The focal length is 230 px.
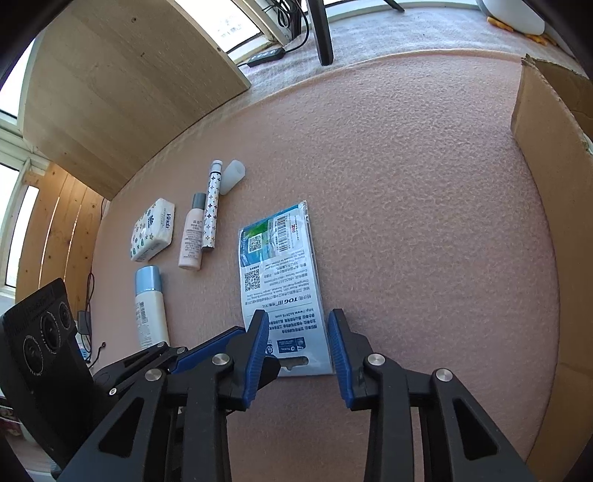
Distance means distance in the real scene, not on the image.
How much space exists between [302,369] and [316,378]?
0.034 ft

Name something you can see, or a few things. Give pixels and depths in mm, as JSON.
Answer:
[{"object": "flat packet", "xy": [280, 281], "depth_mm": 141}, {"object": "pink mat", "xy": [407, 185], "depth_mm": 120}]

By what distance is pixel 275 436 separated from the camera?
0.125 meters

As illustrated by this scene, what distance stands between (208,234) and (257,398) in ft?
0.427

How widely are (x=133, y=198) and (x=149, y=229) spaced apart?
23.3cm

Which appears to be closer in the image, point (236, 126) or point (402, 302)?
point (402, 302)

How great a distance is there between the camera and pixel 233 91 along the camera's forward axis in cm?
24.2

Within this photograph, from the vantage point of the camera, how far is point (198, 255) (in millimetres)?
185

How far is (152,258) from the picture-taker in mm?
251

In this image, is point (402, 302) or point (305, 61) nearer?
point (402, 302)

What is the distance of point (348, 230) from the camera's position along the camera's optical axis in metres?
0.134

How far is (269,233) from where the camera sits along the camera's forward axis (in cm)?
15.5

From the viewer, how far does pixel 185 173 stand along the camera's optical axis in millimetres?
253

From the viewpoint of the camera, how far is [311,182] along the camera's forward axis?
15.4cm

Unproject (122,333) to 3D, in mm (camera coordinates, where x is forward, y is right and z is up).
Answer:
(273, -279, -121)

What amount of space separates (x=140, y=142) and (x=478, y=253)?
0.498 metres

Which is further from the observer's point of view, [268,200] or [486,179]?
[268,200]

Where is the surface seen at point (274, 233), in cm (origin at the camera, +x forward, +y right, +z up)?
(15.3, -1.6, 1.6)
